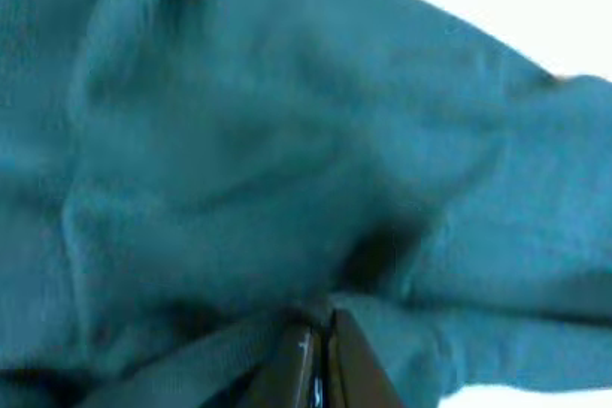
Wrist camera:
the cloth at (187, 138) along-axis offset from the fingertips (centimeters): 11
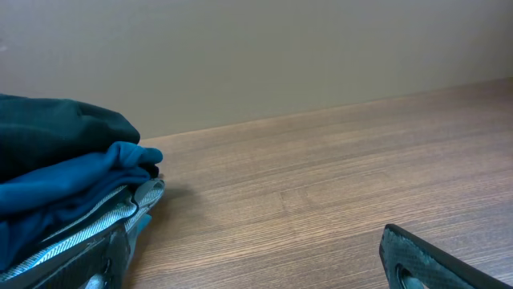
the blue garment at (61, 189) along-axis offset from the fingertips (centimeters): 12
